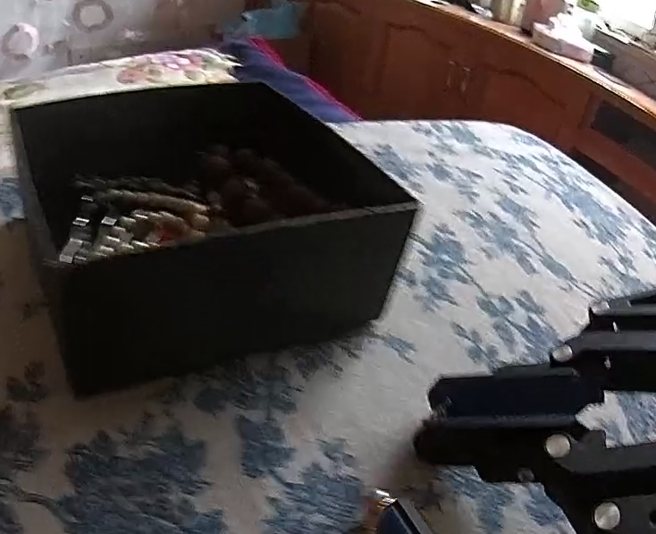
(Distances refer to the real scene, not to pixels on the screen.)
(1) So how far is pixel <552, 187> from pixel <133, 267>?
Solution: Taking depth into account, pixel <552, 187> and pixel <133, 267> are 0.350 m apart.
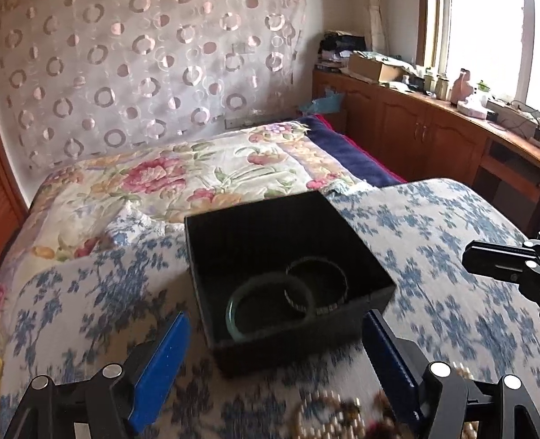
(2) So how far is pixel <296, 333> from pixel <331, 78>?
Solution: Taking depth into account, pixel <296, 333> and pixel <331, 78> are 2.108 m apart.
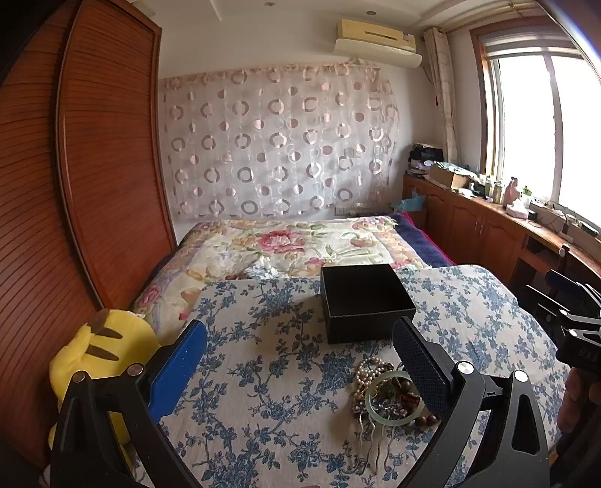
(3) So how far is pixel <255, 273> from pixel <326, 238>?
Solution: Taking depth into account, pixel <255, 273> and pixel <326, 238> are 0.540 m apart.
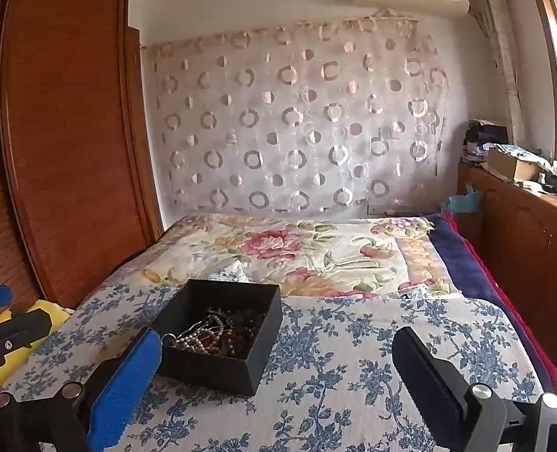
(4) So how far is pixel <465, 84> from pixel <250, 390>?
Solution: Taking depth into account, pixel <465, 84> and pixel <250, 390> are 2.393 m apart.
